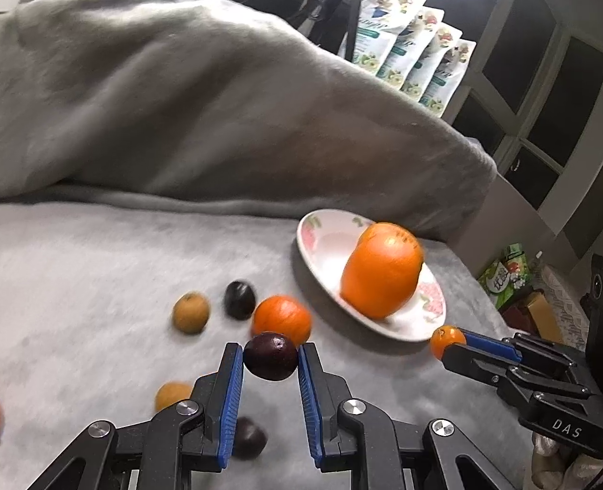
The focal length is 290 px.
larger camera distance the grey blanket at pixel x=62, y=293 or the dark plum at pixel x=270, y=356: grey blanket
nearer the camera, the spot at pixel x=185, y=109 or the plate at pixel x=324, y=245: spot at pixel x=185, y=109
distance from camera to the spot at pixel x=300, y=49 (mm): 229
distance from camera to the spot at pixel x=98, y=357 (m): 0.134
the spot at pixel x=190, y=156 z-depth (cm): 26.0
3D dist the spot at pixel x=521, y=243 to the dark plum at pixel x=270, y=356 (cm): 94.4
